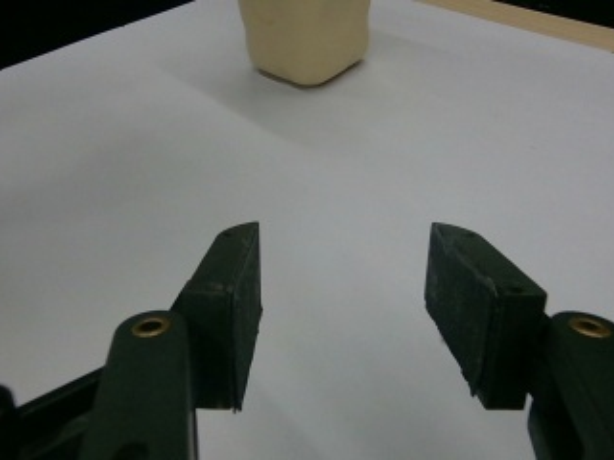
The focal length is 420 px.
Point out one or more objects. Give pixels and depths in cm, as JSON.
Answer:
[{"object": "cup", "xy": [307, 33], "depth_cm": 28.9}]

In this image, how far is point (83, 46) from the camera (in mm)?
418

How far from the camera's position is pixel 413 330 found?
0.594ft

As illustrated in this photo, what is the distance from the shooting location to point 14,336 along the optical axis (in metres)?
0.194

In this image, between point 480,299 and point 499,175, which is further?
point 499,175

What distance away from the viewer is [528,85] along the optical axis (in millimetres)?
312

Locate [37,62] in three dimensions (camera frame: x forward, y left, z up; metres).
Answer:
(0.400, 0.259, 0.161)

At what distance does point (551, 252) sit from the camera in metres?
0.205

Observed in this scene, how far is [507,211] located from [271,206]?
0.131 metres

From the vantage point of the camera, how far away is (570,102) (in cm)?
29.2

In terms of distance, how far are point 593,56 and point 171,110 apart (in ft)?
1.124

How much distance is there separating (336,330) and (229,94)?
0.740 ft

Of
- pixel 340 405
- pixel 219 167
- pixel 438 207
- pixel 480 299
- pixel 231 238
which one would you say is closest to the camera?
pixel 480 299

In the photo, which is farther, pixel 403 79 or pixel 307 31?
pixel 403 79

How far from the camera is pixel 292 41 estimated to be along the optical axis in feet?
0.978

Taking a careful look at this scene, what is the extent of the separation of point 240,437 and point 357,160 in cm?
17.3

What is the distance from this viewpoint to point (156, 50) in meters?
0.400

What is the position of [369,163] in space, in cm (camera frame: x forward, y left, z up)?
(26.1, -3.9, 4.1)
